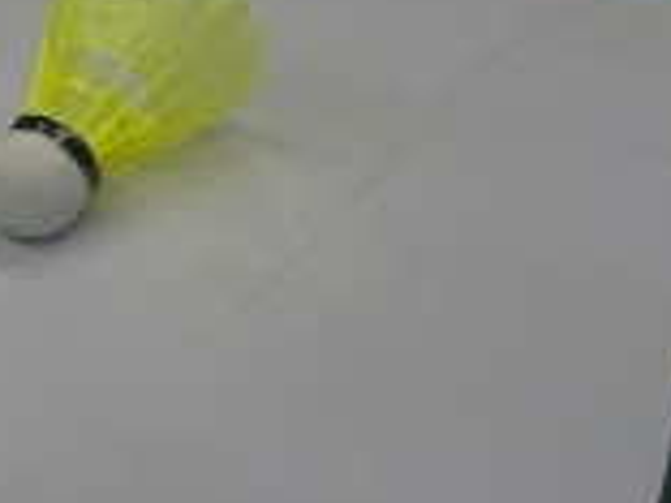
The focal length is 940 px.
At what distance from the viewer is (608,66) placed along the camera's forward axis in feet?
1.136

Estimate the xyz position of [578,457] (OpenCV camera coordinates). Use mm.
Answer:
(46, 40, 191)

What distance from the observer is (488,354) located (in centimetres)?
21.3

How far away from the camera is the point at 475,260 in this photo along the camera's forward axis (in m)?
0.242

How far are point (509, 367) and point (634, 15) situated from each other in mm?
220

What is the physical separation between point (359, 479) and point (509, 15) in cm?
24.5

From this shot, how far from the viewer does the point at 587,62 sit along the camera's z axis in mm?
347

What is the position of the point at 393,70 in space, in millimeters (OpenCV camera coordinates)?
(17, -59, 328)

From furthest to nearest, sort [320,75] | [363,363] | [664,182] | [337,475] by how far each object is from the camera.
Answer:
[320,75], [664,182], [363,363], [337,475]

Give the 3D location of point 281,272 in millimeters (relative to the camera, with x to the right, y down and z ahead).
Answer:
(-13, 5, 228)

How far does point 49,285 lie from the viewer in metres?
0.213

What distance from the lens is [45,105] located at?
0.228 metres

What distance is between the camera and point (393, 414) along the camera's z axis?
0.194 meters

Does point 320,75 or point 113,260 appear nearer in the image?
point 113,260

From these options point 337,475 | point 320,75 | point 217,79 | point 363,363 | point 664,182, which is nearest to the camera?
point 337,475

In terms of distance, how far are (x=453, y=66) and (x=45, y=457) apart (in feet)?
0.704

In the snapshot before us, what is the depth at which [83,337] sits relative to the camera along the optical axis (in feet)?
0.656

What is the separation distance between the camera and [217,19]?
0.243m

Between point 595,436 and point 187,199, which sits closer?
point 595,436

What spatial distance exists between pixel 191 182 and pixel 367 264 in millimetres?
56

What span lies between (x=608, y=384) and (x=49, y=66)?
151 millimetres

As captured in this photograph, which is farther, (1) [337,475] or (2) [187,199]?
(2) [187,199]

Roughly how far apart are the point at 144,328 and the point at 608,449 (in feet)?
0.319
